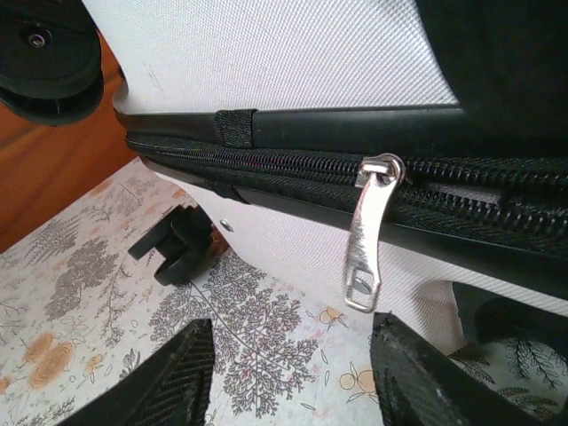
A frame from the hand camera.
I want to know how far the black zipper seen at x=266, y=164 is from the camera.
13.4cm
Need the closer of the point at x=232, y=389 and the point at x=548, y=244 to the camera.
the point at x=548, y=244
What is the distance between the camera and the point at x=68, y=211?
56.8cm
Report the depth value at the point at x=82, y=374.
26.2cm
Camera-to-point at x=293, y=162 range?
12.4cm
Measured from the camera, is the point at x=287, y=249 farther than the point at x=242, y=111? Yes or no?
yes
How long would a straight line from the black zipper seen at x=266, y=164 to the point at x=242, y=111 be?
2.4cm
